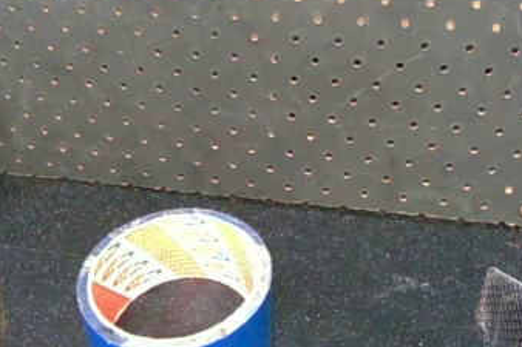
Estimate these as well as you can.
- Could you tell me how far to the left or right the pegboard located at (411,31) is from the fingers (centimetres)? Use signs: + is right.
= 9
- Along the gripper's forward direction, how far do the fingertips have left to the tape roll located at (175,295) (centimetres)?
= 13
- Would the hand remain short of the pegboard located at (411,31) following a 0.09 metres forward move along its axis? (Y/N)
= Y
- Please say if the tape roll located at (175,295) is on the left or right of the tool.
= left
